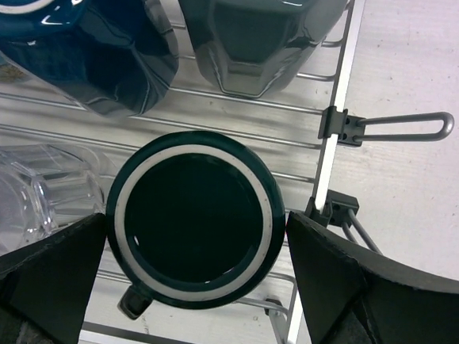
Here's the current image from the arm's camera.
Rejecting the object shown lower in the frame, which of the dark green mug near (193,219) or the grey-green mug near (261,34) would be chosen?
the grey-green mug
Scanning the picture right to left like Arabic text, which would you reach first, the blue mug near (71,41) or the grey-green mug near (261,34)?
the grey-green mug
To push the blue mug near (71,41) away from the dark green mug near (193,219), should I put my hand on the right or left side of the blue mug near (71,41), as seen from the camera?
right
